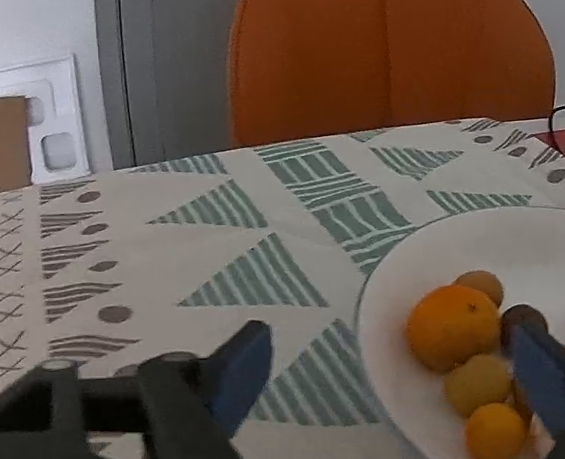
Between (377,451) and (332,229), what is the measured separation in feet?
0.537

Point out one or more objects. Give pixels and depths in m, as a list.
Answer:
- small orange (496,433): 0.190 m
- table (28,269): 0.326 m

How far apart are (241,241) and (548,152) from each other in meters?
0.261

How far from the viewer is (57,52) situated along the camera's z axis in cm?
143.4

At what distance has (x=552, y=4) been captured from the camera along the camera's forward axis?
0.976 m

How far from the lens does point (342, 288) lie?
30.3 cm

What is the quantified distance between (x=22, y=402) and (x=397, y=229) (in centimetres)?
28.8

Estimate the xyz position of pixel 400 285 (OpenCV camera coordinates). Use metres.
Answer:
(0.055, 0.026, 0.258)

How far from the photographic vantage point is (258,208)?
373mm

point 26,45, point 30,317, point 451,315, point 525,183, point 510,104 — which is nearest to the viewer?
point 451,315

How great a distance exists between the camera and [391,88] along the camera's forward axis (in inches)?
29.07

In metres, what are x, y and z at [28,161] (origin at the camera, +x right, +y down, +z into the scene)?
(-0.748, -0.184, 1.495)

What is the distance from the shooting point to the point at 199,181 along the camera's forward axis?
1.354 ft

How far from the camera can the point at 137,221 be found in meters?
0.367

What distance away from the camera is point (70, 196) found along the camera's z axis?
15.72 inches

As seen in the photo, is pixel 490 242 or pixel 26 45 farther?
pixel 26 45

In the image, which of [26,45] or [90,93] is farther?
[90,93]

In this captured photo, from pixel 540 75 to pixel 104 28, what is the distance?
119.2 centimetres
